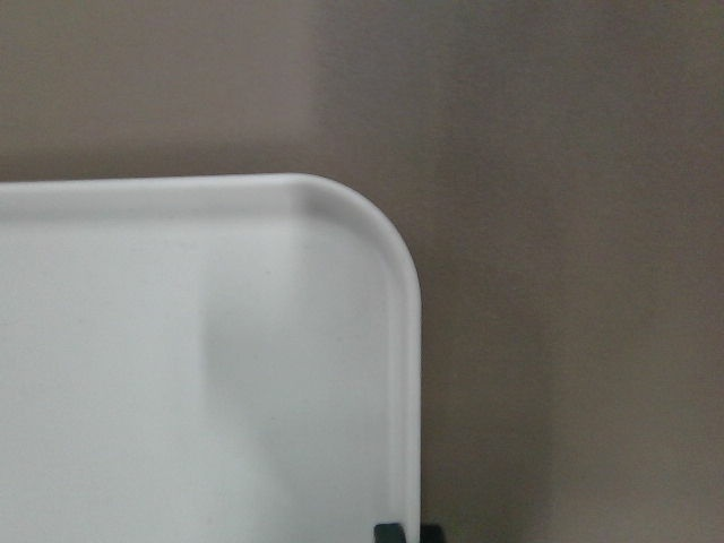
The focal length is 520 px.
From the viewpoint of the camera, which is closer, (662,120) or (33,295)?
(662,120)

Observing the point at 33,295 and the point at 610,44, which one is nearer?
the point at 610,44

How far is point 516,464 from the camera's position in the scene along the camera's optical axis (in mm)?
164

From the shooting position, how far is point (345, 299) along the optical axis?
16.5cm

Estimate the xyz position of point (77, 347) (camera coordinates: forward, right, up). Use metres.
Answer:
(0.173, -0.095, -0.026)

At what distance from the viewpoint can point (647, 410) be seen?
158 millimetres

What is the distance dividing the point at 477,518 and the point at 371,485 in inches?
1.41

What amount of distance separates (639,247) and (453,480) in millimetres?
92

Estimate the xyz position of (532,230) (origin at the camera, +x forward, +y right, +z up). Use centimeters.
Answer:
(15.7, 5.1, 1.2)

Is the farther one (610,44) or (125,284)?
(125,284)

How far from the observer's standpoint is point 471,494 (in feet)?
0.548

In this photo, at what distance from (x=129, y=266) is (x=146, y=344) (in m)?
0.026

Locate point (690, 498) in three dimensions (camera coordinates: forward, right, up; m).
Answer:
(0.159, 0.100, -0.070)

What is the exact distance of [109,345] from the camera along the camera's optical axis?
0.566 feet

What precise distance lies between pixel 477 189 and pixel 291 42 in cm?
7.3

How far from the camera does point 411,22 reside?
0.156 meters

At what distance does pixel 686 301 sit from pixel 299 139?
0.126 m

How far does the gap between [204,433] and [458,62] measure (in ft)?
0.467

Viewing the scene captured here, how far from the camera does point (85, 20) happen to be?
6.61 inches

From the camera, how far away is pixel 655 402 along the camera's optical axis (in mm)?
158

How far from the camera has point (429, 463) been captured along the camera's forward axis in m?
0.167
